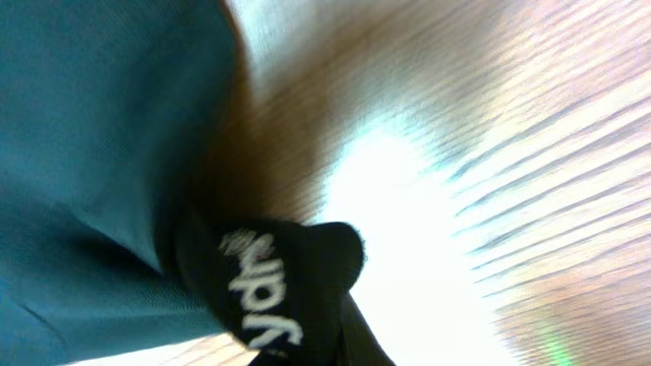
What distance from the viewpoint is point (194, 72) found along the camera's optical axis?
0.344 ft

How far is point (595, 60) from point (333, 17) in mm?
83

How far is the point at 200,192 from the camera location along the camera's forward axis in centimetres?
13.1

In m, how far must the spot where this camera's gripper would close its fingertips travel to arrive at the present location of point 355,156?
0.053

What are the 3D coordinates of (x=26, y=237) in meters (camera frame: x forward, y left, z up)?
(0.136, 0.123, -0.023)

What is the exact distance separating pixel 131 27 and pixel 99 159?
0.049m

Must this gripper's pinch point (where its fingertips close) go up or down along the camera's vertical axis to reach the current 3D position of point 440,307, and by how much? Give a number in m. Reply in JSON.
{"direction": "down", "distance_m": 0.026}

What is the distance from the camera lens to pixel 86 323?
0.504ft

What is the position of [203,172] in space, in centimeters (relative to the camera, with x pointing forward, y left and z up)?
(12.6, 4.5, 0.4)

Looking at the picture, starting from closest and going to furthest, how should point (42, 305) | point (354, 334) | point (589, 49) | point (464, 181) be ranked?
1. point (354, 334)
2. point (589, 49)
3. point (464, 181)
4. point (42, 305)

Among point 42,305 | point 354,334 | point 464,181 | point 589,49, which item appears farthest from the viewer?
point 42,305

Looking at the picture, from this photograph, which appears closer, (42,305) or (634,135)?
(634,135)

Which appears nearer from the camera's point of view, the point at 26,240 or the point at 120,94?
the point at 120,94

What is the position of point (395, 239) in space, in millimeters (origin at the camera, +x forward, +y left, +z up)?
(140, -31, -25)

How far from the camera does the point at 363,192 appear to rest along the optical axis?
12.9 centimetres

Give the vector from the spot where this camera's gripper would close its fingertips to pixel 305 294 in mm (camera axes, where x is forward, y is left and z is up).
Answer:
(-17, 4, 8)

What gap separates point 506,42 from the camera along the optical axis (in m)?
0.100

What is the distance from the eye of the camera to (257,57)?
0.106 meters

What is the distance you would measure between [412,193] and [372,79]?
0.047 meters

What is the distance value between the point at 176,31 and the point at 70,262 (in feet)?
0.359

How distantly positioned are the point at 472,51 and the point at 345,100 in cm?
4.2

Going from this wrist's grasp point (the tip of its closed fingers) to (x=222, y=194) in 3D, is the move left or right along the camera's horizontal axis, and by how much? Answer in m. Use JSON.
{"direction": "left", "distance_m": 0.040}

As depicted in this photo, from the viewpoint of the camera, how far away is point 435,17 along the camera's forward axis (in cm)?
9.8

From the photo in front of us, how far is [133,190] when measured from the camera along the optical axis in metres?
0.122

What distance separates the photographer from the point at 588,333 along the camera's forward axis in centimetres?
16.2

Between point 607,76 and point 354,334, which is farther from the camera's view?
point 607,76

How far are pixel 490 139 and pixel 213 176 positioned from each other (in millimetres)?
103
